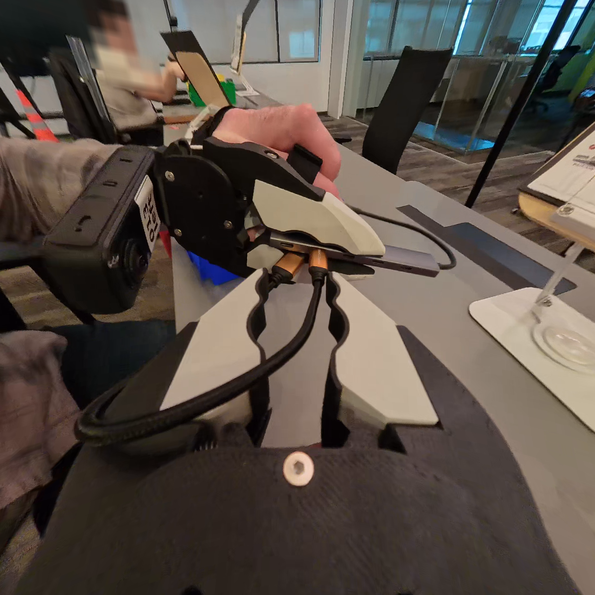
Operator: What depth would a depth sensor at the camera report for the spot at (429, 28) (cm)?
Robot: The camera is 438.8 centimeters from the spot at (429, 28).
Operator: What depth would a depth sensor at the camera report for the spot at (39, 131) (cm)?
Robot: The camera is 240.6 centimeters from the spot at (39, 131).
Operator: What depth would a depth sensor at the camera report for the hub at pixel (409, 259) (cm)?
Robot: The camera is 17.4 centimeters from the hub at pixel (409, 259).
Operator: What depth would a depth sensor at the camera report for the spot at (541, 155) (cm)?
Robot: The camera is 310.6 centimeters from the spot at (541, 155).
